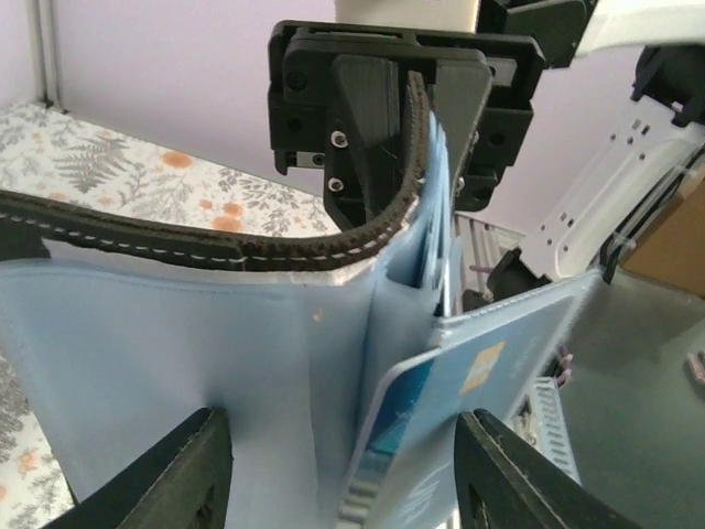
Q1. Find the distance between the spot at pixel column 118, row 352 and the camera. Measure in inches. Leave out the unit.
A1. 3.2

Q2. Of the two, the spot at pixel column 598, row 330 and the spot at pixel column 455, row 360, which one is farther back?
A2. spot at pixel column 598, row 330

Q3. Could you estimate how far the spot at pixel column 320, row 248 is from the camera in inches? Leave out the unit.
A3. 2.8

Q4. Along the viewing direction, how far away is the spot at pixel column 286, row 356 in inches? Leave out the unit.
A4. 3.0

Q5. hey which is further back, the spot at pixel column 650, row 174 or the spot at pixel column 144, row 499
A5. spot at pixel column 650, row 174

Q6. If I drew a straight line from the spot at pixel column 455, row 360 to the spot at pixel column 118, row 352, how long would it be in inches? Leave out the unit.
A6. 2.3

